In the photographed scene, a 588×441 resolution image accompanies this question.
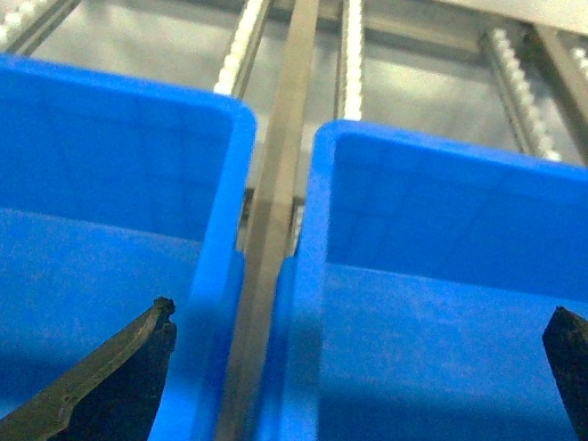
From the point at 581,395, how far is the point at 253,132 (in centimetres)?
23.4

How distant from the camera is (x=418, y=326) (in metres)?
0.406

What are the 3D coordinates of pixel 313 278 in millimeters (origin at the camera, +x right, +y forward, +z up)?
(10, 235, -30)

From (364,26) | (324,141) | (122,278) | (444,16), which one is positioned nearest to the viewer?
(324,141)

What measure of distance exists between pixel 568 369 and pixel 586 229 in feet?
1.074

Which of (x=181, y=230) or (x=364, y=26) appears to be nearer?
(x=181, y=230)

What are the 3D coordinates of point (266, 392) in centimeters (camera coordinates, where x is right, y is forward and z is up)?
(-1.3, 22.1, -8.3)

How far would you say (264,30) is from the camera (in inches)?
32.41

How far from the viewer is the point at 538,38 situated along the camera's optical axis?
0.843m

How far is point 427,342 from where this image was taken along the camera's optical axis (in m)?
0.399

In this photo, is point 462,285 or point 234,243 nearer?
point 234,243

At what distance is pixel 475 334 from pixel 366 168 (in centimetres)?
20.0

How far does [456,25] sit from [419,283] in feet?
2.223

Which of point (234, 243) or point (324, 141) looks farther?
point (324, 141)

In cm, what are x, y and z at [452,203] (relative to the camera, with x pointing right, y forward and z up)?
(12.3, 34.8, 1.3)

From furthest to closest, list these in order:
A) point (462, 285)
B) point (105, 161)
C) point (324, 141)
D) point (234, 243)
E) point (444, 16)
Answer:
1. point (444, 16)
2. point (462, 285)
3. point (105, 161)
4. point (324, 141)
5. point (234, 243)

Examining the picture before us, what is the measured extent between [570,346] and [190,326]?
158 millimetres

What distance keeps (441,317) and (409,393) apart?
79mm

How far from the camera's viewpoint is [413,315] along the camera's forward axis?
41.1 cm

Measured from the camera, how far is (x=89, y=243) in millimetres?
402

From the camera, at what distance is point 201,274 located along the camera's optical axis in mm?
226

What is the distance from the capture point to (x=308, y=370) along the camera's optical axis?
203 millimetres

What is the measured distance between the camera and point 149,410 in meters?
0.092
